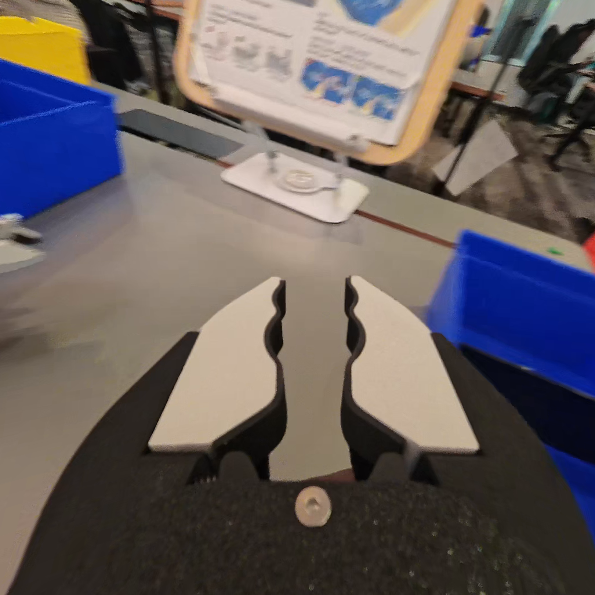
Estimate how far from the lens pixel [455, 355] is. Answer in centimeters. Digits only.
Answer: 8.2
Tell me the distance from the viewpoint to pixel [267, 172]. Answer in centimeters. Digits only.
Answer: 54.2
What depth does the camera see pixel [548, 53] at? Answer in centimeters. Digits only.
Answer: 408.6
